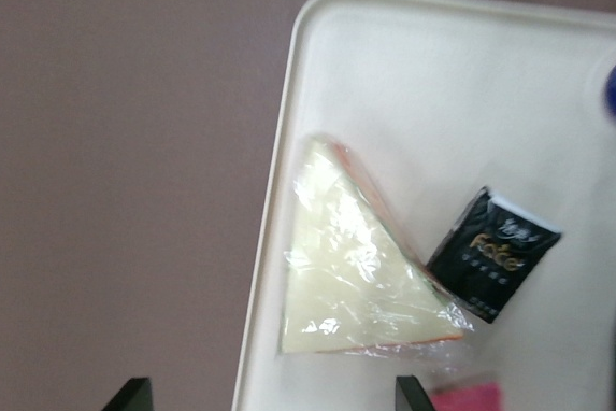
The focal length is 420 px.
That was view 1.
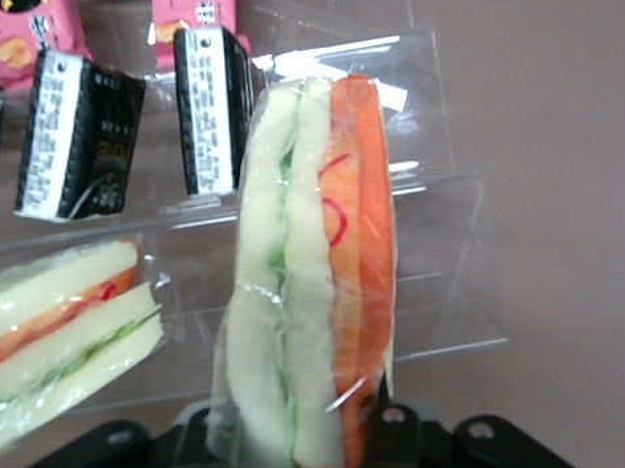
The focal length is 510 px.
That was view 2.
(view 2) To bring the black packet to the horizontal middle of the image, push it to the right.
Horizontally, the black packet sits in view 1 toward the right.
